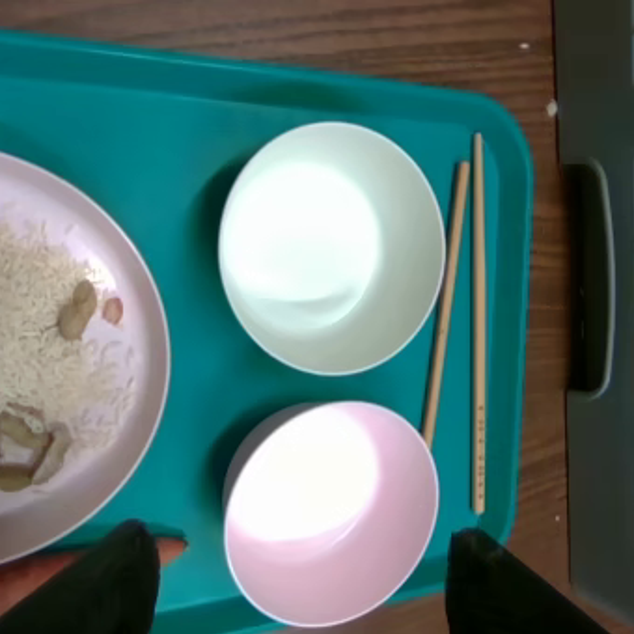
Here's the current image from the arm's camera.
Judging by the image, how wide do you think the white bowl at (332, 248) is in centimeters? Format: JSON

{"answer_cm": 11.5}

The shiny pinkish bowl at (332, 478) — depth in centimeters? Format: JSON

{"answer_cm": 35.3}

teleop here, will the shiny pinkish bowl at (332, 478) fit between the pads at 27 cm open? Format: JSON

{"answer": true}

Depth to the white bowl at (332, 248), please. [centimeters] Format: JSON

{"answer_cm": 33.6}

